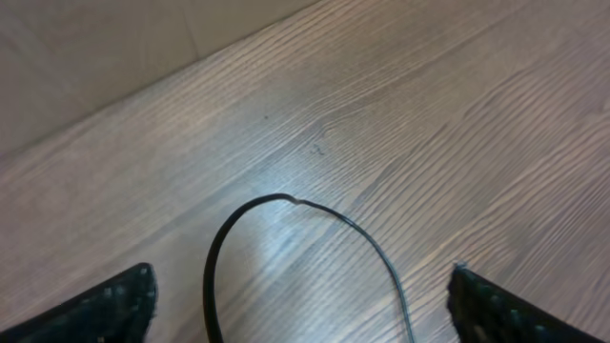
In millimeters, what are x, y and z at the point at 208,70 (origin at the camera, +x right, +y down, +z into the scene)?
(-128, -134, 405)

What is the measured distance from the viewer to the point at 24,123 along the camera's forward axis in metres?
0.324

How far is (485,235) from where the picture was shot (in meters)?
0.401

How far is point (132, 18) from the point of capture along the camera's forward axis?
29.9 cm

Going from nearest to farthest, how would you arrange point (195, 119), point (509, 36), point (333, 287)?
point (333, 287), point (195, 119), point (509, 36)

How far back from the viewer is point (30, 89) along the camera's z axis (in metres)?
0.296

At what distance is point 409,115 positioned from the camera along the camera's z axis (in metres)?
0.430

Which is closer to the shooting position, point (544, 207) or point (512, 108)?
point (544, 207)

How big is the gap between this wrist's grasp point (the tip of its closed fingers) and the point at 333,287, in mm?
283

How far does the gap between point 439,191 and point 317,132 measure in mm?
179

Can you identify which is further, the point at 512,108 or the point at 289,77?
the point at 512,108

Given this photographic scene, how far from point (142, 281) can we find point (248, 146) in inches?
12.08

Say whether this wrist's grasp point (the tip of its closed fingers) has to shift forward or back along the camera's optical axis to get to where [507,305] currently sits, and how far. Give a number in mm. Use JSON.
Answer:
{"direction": "back", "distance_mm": 26}

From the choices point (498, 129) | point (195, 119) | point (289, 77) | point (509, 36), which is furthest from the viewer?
point (509, 36)

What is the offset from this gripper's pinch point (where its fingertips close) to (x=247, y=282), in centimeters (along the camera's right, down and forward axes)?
(-6.5, 9.0, 25.1)

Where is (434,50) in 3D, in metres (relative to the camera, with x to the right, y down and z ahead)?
(0.193, -0.183, 0.465)

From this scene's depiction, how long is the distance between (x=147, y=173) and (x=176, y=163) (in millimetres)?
35

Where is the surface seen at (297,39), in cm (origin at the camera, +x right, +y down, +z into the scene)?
(-1.2, -18.7, 43.6)

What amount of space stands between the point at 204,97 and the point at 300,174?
158 mm

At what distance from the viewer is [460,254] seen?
0.390 m

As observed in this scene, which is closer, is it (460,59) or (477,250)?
(477,250)

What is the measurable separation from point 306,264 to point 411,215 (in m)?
0.147

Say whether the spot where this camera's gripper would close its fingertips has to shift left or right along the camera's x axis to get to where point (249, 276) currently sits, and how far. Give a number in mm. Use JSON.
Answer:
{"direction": "left", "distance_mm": 63}

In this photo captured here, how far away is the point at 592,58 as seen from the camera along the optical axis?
0.507 m

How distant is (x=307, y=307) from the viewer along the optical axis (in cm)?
34.9

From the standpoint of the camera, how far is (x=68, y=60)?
295mm

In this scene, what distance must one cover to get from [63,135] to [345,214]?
0.347 metres
